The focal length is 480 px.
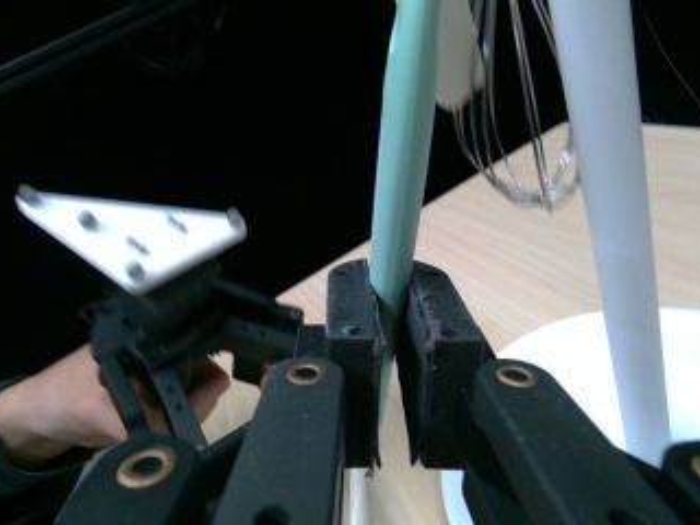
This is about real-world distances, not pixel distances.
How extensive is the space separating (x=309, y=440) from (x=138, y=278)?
0.159 m

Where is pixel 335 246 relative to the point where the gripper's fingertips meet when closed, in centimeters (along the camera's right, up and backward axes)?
(-4.2, 5.0, -108.4)

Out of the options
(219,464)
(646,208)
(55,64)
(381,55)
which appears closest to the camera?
(219,464)

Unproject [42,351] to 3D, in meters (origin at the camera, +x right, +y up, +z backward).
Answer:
(-0.666, -0.192, -1.001)

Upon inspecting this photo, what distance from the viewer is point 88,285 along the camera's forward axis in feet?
3.247

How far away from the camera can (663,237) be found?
1.215 feet

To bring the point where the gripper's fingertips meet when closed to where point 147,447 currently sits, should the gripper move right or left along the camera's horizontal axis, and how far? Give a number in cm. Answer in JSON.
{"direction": "left", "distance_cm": 3.0}

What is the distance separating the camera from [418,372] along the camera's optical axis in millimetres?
83

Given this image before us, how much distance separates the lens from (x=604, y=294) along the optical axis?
0.187 meters

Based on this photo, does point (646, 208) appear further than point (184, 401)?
No

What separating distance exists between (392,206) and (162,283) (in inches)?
6.29

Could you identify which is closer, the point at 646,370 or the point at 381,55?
the point at 646,370

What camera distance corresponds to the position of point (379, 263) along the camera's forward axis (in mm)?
95

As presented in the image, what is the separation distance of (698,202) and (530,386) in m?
0.413

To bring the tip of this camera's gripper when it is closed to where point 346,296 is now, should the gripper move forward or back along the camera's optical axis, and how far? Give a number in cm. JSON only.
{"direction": "back", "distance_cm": 1.9}

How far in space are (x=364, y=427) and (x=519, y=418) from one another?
2.9cm

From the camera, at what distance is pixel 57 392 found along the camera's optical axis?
0.886 feet

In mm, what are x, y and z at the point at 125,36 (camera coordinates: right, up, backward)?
(-398, 402, -825)

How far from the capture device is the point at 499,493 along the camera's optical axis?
0.232 ft

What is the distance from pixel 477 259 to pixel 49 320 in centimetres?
94.7

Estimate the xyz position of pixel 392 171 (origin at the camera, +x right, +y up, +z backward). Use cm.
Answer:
(0.8, 1.6, -8.5)

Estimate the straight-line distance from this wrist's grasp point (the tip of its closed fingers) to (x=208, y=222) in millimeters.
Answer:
132

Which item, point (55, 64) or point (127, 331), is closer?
point (127, 331)

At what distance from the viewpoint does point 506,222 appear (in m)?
0.471

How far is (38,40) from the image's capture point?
2.633 ft

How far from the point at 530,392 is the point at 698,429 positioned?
229 mm

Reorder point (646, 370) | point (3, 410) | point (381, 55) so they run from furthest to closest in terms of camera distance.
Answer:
point (381, 55) > point (3, 410) > point (646, 370)
